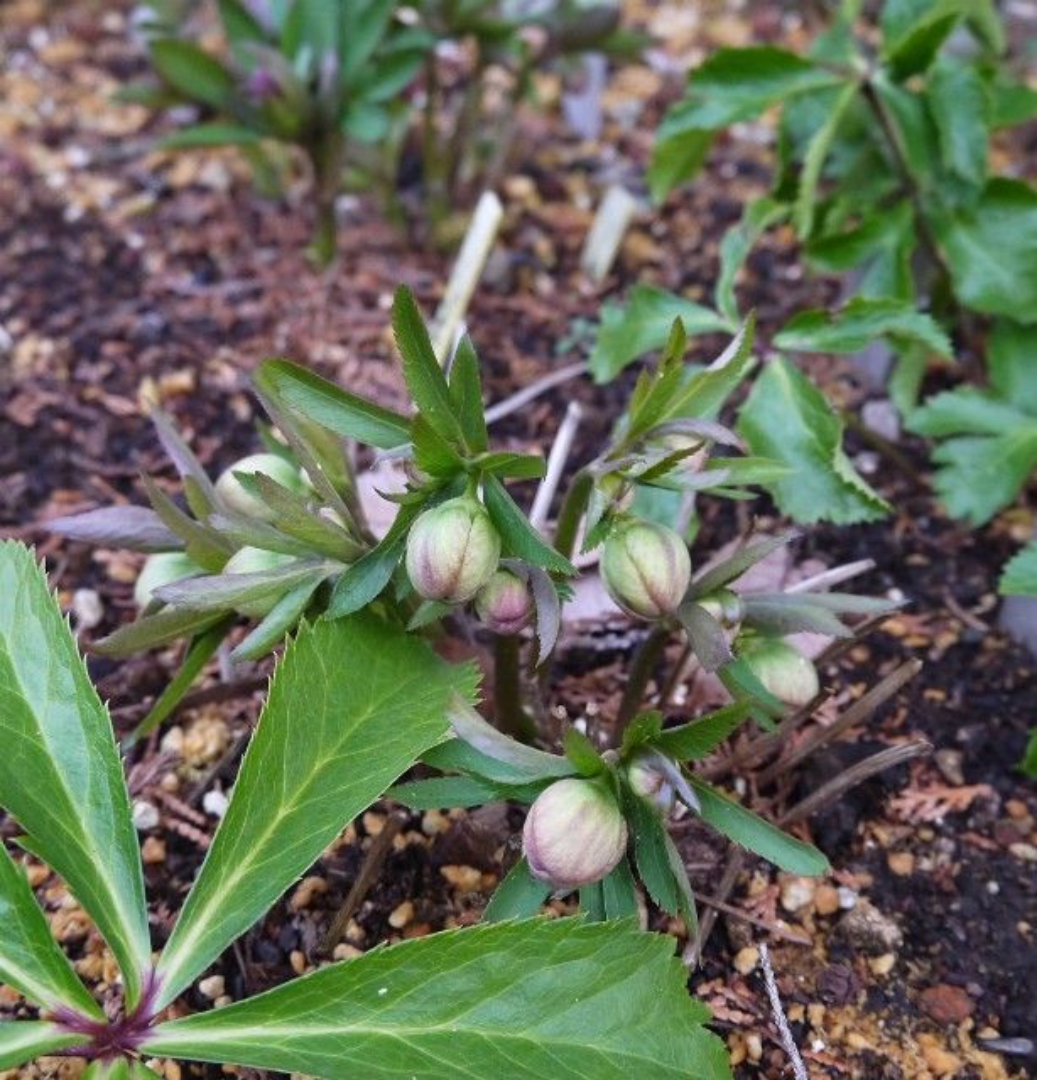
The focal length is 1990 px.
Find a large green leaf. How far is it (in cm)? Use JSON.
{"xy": [311, 773], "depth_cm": 40.0}
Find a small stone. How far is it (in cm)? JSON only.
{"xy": [870, 930], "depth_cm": 44.7}
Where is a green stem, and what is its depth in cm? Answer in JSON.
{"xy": [640, 675], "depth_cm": 44.0}
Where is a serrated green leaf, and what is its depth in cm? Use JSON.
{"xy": [477, 1011], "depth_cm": 37.9}
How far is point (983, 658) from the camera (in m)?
0.515
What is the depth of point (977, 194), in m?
0.560
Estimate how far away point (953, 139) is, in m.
0.550
